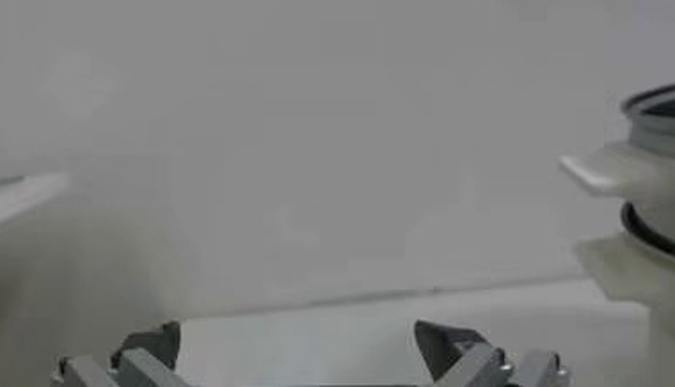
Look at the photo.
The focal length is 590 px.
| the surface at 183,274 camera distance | 70.5 cm |
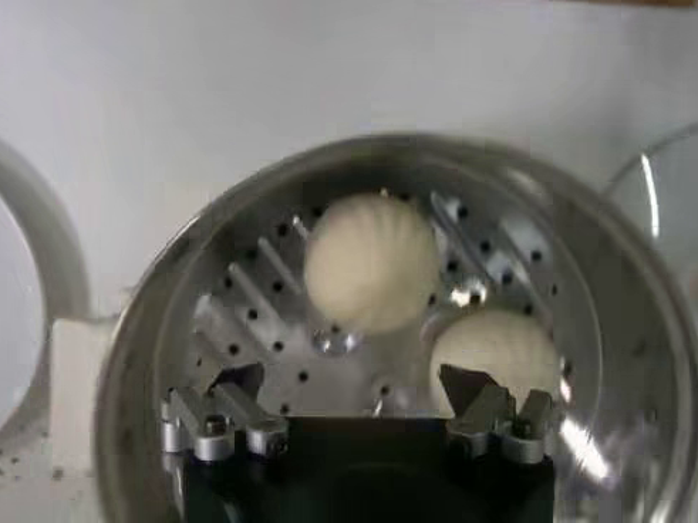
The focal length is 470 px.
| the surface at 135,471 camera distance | 23.2 cm |
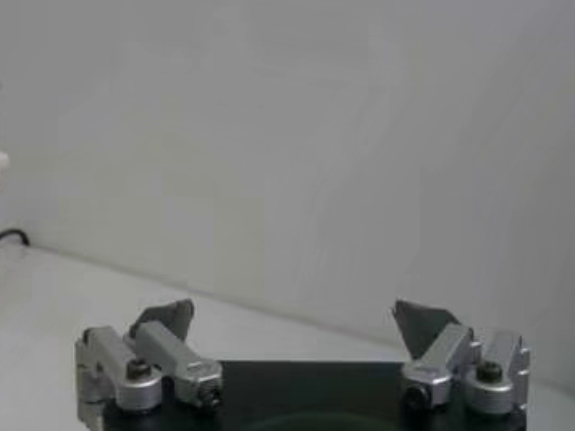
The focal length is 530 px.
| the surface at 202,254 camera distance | 59.8 cm |
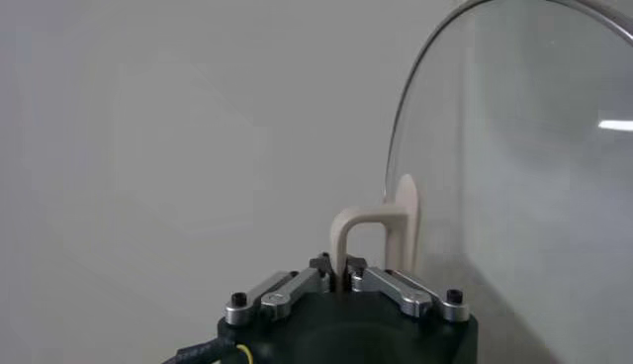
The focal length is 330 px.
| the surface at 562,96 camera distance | 32.0 cm |
